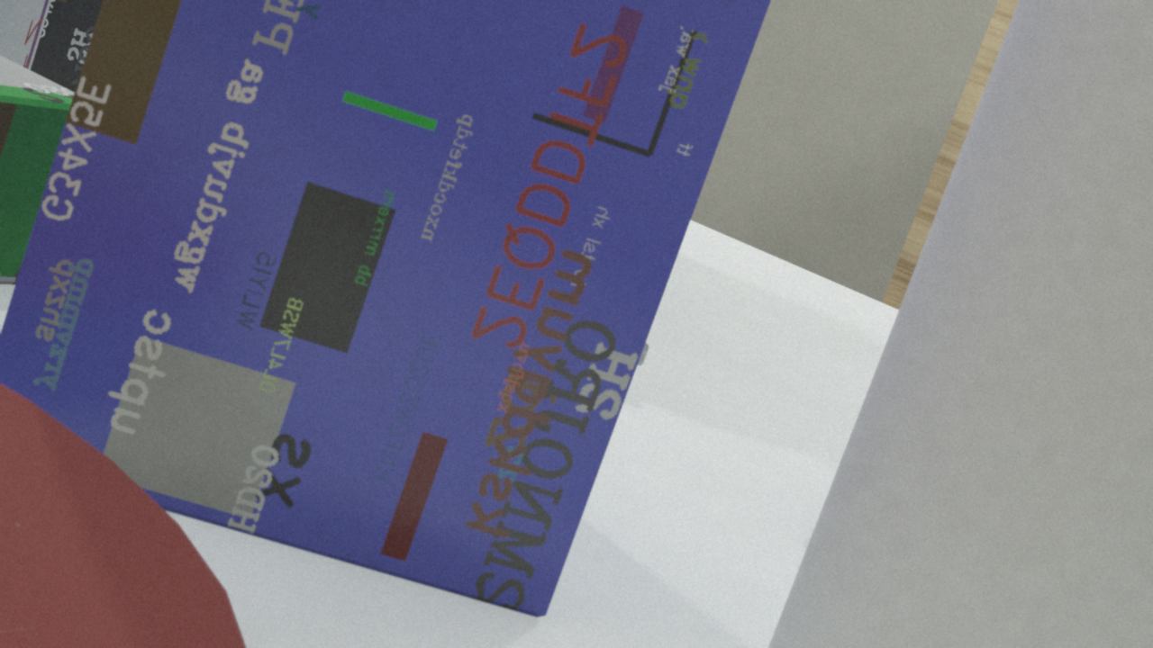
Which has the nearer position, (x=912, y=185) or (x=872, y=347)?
(x=872, y=347)

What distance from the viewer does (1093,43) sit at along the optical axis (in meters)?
0.221

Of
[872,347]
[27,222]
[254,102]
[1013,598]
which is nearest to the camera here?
[1013,598]

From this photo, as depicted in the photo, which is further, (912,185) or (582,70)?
(912,185)

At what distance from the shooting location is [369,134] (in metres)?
0.275

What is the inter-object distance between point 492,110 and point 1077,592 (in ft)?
0.314

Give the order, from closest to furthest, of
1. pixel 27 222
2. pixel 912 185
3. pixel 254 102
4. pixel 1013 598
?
pixel 1013 598 < pixel 254 102 < pixel 27 222 < pixel 912 185

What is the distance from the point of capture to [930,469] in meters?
0.229

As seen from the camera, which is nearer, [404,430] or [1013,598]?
[1013,598]

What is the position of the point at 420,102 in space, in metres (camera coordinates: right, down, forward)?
(-0.018, -0.026, 0.275)

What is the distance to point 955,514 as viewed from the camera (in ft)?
0.736

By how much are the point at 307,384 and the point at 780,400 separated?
0.656 feet

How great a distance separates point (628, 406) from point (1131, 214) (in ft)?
0.690

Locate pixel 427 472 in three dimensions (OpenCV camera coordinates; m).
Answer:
(-0.018, 0.018, 0.286)

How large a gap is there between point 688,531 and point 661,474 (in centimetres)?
2.8

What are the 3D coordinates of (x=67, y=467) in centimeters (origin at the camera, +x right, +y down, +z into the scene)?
(-5.2, 1.5, 24.2)

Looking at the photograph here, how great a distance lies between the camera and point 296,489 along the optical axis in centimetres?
28.4

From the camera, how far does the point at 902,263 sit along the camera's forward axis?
1.871 meters

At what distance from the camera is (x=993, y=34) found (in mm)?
1833

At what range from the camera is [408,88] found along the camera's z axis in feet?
0.899

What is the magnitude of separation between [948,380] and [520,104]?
0.070m

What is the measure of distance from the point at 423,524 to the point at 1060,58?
102mm

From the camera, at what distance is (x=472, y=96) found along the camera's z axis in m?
0.275
